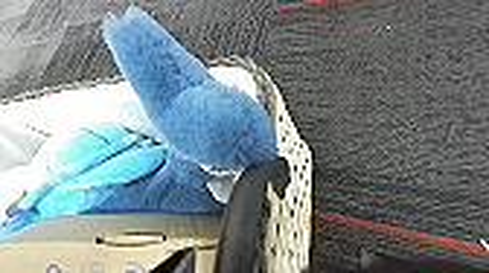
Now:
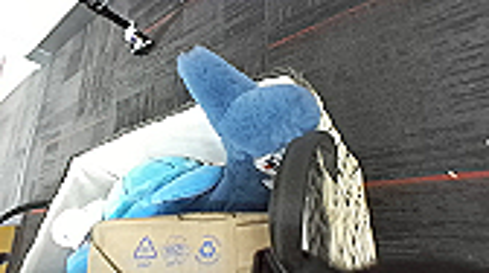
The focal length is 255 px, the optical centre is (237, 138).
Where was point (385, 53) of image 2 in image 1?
[430, 53]
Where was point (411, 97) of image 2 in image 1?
[453, 120]
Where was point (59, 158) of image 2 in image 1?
out of view
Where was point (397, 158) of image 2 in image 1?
[409, 198]
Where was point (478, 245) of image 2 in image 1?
out of view
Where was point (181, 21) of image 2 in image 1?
out of view
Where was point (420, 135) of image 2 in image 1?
[452, 175]
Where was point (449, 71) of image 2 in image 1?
out of view
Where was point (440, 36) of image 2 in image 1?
out of view
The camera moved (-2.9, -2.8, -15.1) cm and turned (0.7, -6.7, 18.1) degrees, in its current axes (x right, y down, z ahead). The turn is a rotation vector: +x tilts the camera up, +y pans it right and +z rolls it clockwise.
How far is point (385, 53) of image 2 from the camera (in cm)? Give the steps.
Match in image 1: (430, 53)
Lens distortion: small
Without the rotation = (430, 53) rotated by (-0.7, 6.7, -18.1) degrees = (439, -17)
Shift in y = -17 - 53 = -70 px
Pixels from centre = -17 - 138 = -155 px
Depth = (focal length * move down - pixels from centre * move ahead) / shift = (255 * (-2.8) - (-155) * (-15.1)) / (-70) = (-714 - 2340.5) / (-70) = -3054.5 / (-70) = 43.6 cm
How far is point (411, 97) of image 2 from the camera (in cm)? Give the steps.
Match in image 1: (453, 120)
Lens distortion: small
Without the rotation = (453, 120) rotated by (-0.7, 6.7, -18.1) degrees = (490, 43)
Shift in x = 490 - 411 = 79 px
Pixels from centre = 490 - 237 = 253 px
Depth = (focal length * move right - pixels from centre * move ahead) / shift = (255 * (-2.9) - 253 * (-15.1)) / 79 = (-739.5 - (-3820.3)) / 79 = 3080.8 / 79 = 39.0 cm
